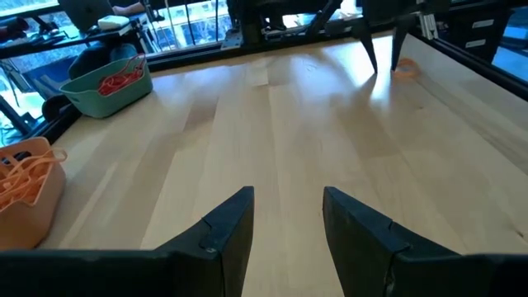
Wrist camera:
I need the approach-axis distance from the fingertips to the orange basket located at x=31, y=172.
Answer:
Roughly 195 millimetres
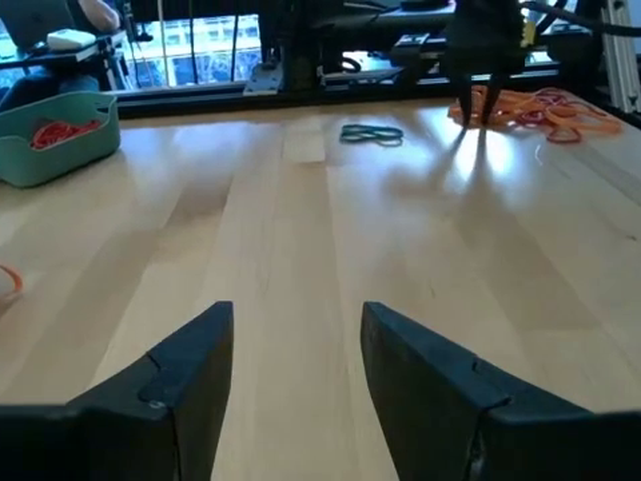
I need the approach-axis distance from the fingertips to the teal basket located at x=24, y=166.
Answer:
Roughly 335 millimetres
